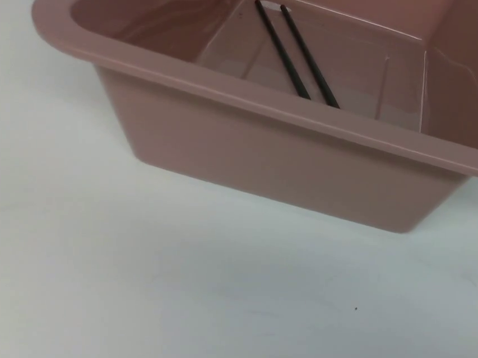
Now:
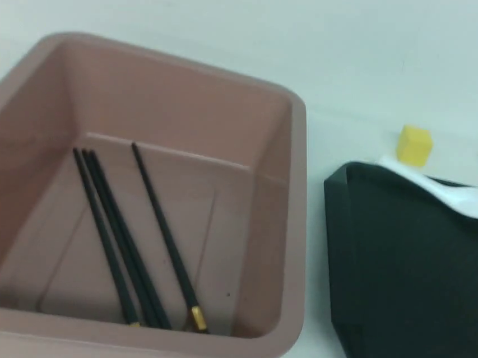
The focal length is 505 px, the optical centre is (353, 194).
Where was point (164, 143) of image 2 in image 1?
[332, 4]
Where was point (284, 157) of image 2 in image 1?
out of view
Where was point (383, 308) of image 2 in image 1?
out of view
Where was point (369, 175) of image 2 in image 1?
out of view
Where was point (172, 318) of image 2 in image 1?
hidden
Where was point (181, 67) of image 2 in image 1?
out of view
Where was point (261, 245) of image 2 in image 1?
[452, 97]
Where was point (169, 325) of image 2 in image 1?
hidden
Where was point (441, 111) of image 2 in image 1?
out of view
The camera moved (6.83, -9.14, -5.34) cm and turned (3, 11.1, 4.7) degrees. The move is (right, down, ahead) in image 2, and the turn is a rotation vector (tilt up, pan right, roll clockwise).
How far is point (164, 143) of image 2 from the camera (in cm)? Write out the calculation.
Same point in image 1: (332, 4)
Lens distortion: small
Without the rotation = (332, 4) rotated by (-3, -11.1, -4.7) degrees = (218, 35)
Disparity in y = 35 - 143 = -108 px
Pixels from centre = 35 - 194 = -159 px
Depth = (focal length * move down - pixels from centre * move ahead) / disparity = (505 * (-9.14) - (-159) * (-5.34)) / (-108) = (-4615.7 - 849.06) / (-108) = -5464.76 / (-108) = 50.6 cm
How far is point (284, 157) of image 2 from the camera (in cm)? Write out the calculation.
Same point in image 1: out of view, so can't triangulate
Estimated depth ~ 43.9 cm
